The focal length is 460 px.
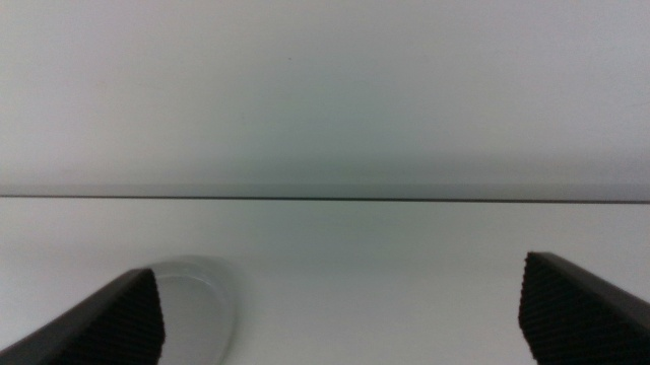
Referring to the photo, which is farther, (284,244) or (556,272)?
(284,244)

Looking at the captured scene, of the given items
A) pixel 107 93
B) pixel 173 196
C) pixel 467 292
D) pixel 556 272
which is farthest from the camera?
pixel 173 196

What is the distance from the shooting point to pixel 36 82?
25.20 inches

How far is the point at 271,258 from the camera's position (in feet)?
2.00

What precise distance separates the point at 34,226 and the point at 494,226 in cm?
65.2

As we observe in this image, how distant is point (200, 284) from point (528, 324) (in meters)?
0.51

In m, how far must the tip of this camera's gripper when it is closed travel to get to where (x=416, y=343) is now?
0.42

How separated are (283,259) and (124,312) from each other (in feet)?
1.68

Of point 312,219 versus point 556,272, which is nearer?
point 556,272

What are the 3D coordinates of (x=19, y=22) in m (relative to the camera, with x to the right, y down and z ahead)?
(-0.374, -0.204, 0.576)

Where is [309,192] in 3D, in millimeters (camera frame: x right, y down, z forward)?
(-15, 12, 745)

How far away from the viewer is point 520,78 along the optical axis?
568 mm

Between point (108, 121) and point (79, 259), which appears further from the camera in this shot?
point (108, 121)

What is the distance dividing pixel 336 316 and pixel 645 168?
480 millimetres

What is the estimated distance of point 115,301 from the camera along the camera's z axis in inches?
3.84

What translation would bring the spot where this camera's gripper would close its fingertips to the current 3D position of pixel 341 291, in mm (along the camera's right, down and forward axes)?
(21, 99, 442)

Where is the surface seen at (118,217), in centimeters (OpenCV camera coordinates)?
(-29.4, 4.8, 67.7)

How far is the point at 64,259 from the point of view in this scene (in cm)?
62.8

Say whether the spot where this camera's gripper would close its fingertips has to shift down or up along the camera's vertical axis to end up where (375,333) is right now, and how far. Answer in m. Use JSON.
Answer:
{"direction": "down", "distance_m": 0.135}

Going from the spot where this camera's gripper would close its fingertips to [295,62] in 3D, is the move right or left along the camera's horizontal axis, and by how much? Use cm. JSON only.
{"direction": "left", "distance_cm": 3.7}

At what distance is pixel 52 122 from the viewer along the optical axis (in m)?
0.69

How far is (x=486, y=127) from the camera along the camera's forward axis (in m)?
0.62

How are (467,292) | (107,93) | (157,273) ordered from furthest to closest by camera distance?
(107,93)
(157,273)
(467,292)

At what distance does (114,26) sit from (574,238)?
63.3 centimetres

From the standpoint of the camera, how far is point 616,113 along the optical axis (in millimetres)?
584

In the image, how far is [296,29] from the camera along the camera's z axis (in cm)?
55.7

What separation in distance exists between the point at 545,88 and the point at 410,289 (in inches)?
11.82
